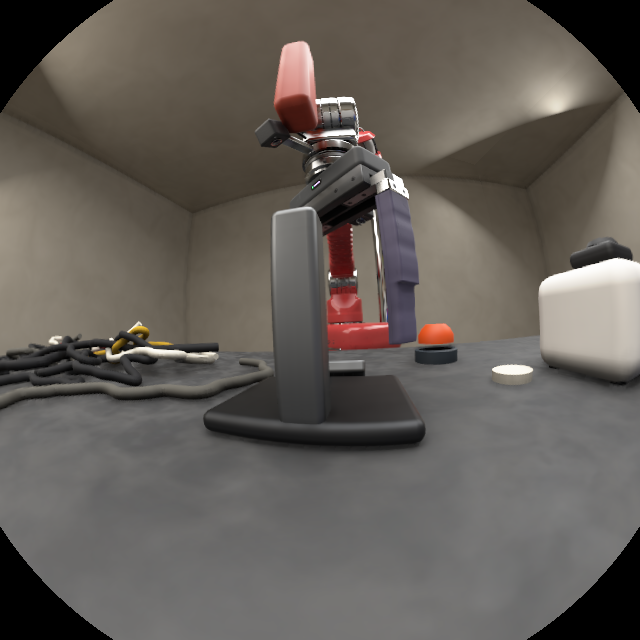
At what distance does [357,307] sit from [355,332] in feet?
0.630

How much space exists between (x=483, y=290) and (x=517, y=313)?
59.4cm

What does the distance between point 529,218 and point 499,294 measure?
4.430 feet

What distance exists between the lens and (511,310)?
6.904 feet

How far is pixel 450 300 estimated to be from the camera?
2.269m

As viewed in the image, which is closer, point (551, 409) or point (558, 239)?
point (551, 409)

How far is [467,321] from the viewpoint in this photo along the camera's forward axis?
2.227 metres

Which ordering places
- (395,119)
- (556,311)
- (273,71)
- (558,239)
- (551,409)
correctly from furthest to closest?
(558,239) → (395,119) → (273,71) → (556,311) → (551,409)

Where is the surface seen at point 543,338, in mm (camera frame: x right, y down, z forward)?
(306, 25, 207)

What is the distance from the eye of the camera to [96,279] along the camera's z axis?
146.9 centimetres

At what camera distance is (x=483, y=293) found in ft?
7.173

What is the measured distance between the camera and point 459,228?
224.0 cm

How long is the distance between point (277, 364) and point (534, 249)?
11.755 ft

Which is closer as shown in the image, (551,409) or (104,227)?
(551,409)

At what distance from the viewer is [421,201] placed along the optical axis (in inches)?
91.60

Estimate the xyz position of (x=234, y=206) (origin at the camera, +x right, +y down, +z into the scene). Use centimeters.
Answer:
(-119.3, -158.4, 278.4)

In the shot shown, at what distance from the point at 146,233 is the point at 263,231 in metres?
1.523

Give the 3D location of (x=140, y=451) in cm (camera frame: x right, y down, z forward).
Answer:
(-11.9, 8.7, 10.1)

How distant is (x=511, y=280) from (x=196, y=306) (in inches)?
163.24

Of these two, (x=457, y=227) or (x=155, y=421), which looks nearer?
(x=155, y=421)

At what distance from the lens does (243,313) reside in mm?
2719

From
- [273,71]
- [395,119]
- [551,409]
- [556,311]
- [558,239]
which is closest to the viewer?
[551,409]

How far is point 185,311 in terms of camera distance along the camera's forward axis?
2890 mm
